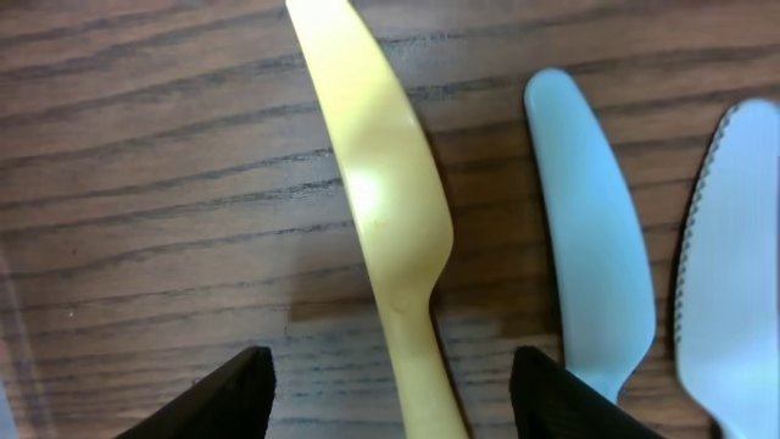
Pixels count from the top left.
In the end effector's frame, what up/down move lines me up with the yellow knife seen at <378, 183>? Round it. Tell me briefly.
You'd move 4 centimetres up.
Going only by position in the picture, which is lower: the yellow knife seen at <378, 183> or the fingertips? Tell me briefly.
In the picture, the fingertips appear lower than the yellow knife seen at <378, 183>.
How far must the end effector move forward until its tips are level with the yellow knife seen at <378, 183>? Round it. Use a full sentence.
The fingertips would draw level with the yellow knife seen at <378, 183> after a forward move of 2 centimetres.
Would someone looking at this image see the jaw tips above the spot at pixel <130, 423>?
Yes.
